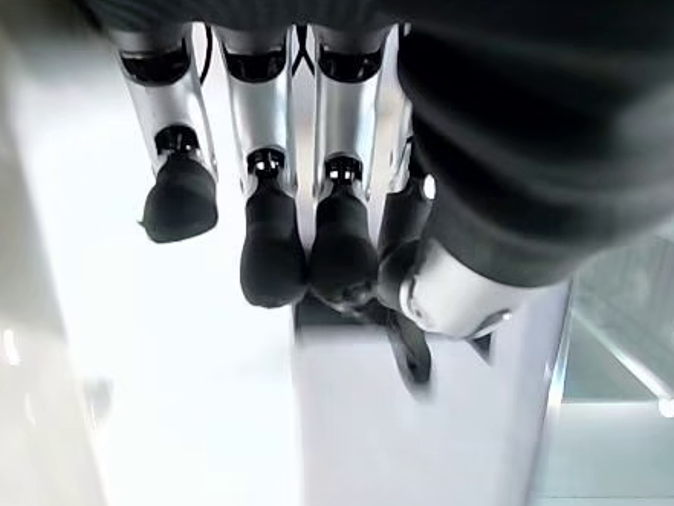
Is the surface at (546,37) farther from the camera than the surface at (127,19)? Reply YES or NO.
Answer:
NO
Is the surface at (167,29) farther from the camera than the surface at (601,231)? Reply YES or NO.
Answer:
YES
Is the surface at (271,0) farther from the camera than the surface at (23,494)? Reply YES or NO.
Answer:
NO
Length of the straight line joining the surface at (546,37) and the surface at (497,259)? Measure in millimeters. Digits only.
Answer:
38
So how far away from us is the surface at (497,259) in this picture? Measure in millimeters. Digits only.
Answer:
79
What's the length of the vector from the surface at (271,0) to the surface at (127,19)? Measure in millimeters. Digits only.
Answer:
25
